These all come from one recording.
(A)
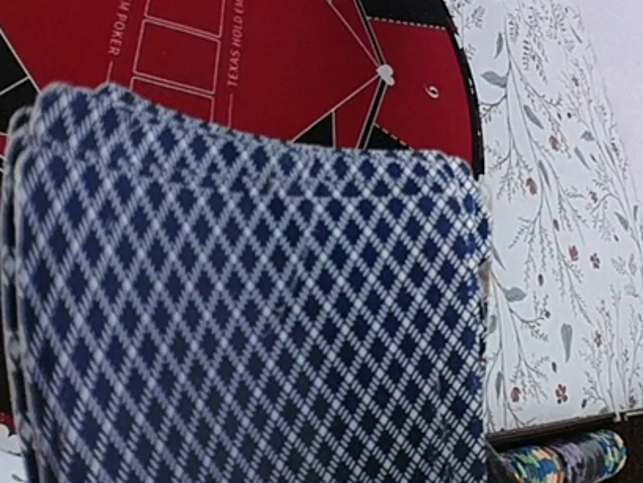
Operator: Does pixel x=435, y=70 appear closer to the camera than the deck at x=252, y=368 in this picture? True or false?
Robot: false
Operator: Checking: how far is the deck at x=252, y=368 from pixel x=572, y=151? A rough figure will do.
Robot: about 50 centimetres
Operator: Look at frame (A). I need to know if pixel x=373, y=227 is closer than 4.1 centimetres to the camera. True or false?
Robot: false
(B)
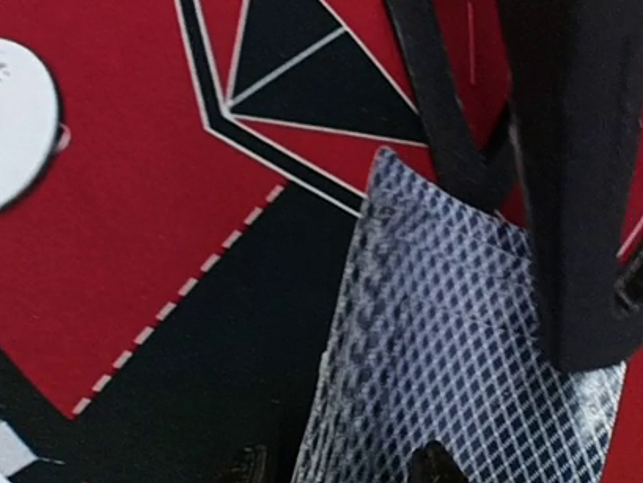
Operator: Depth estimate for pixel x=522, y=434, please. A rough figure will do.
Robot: about 11 centimetres
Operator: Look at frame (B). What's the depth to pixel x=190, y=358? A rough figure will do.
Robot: about 12 centimetres
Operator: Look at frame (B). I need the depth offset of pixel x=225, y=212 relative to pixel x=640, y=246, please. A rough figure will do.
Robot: about 5 centimetres
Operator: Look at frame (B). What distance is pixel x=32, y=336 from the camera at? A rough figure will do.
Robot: about 11 centimetres
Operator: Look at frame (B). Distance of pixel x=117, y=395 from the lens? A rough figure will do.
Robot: about 11 centimetres
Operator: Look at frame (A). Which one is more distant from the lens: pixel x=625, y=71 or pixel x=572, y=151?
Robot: pixel x=625, y=71
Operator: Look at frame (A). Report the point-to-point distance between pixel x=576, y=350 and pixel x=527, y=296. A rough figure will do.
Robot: about 8 centimetres
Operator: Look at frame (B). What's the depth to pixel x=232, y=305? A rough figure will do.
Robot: about 12 centimetres
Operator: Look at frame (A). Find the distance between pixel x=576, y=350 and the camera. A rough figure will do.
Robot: about 40 centimetres
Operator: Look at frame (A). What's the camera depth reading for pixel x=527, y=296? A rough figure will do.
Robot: about 38 centimetres
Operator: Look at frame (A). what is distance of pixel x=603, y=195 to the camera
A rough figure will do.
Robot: about 49 centimetres
